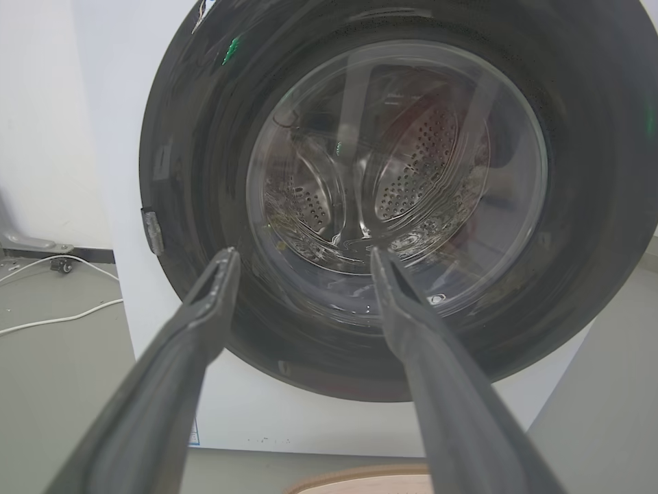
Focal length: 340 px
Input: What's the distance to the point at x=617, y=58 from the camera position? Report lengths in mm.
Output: 254 mm
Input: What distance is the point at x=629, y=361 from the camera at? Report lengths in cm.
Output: 88.7 cm
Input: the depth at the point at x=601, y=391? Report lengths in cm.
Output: 79.5 cm
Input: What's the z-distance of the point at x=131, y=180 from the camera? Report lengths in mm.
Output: 337 mm
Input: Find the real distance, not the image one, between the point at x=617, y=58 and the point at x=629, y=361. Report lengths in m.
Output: 0.959 m
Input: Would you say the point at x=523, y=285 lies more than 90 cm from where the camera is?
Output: no
